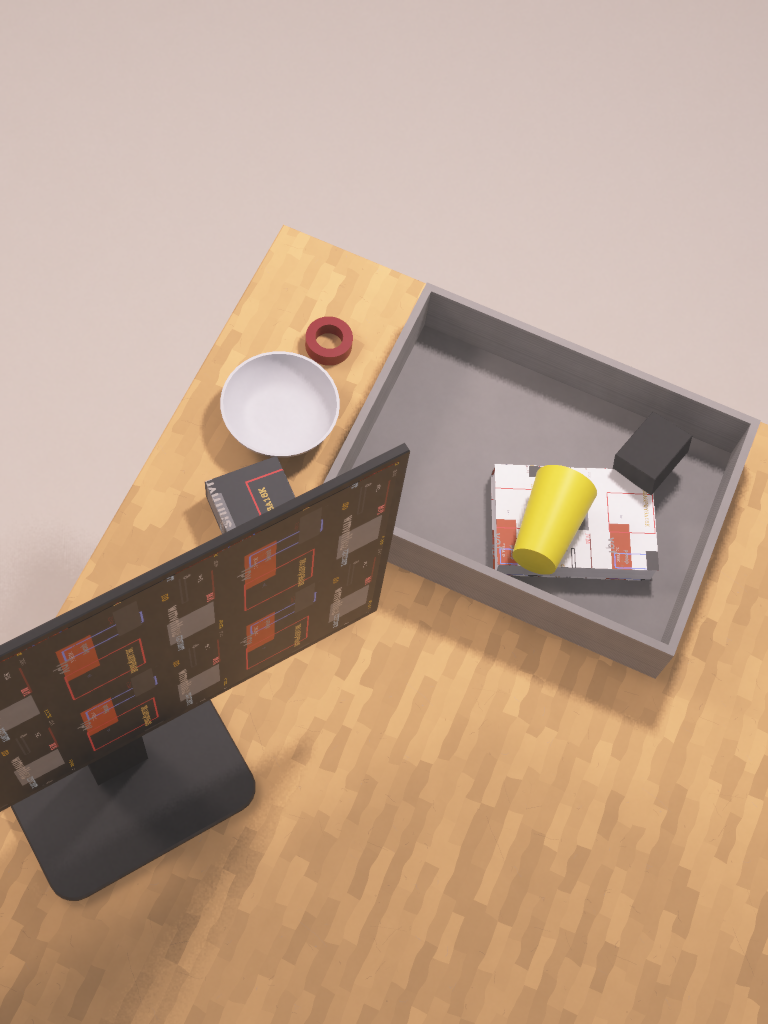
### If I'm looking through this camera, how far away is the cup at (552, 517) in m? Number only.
1.47

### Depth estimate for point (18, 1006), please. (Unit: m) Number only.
1.33

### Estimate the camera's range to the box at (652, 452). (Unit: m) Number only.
1.55

